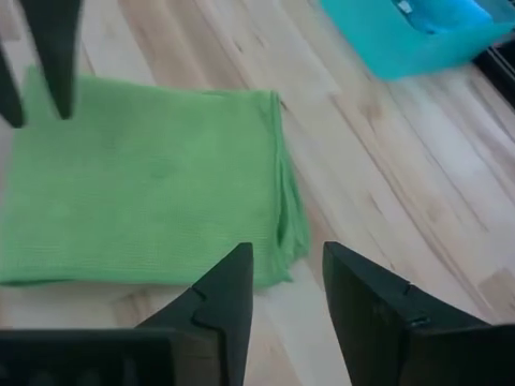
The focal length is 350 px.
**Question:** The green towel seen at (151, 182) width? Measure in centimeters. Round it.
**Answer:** 20 centimeters.

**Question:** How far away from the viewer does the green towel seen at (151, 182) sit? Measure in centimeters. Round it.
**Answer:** 25 centimeters.

